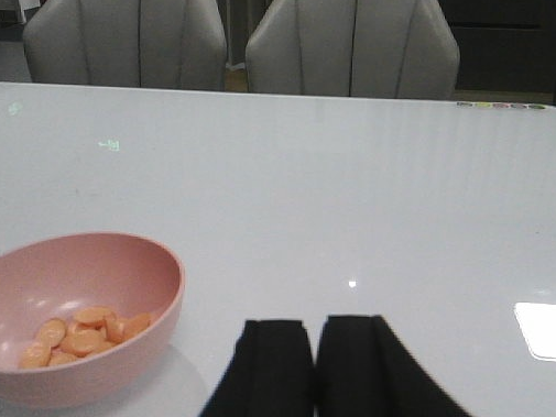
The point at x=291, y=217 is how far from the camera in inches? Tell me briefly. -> Close to 20.5 in.
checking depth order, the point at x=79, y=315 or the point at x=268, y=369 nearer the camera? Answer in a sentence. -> The nearer one is the point at x=268, y=369.
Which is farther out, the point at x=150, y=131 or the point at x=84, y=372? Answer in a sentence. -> The point at x=150, y=131, it's more distant.
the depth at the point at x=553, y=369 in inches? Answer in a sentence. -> The depth is 13.5 in.
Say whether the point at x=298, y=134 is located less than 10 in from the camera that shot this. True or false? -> False.
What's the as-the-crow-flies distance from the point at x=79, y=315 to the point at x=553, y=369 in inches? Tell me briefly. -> Roughly 12.1 in.
